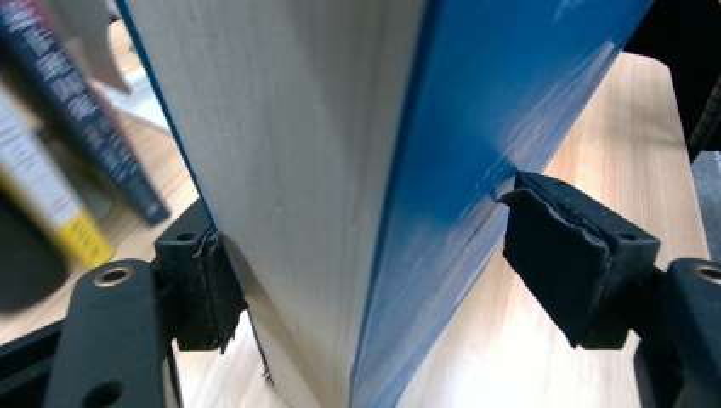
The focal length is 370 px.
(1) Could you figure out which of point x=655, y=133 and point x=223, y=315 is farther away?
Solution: point x=655, y=133
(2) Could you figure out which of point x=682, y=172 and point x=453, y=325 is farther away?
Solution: point x=682, y=172
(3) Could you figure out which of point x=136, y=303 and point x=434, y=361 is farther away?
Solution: point x=434, y=361
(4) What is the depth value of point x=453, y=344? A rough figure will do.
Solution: 19 cm
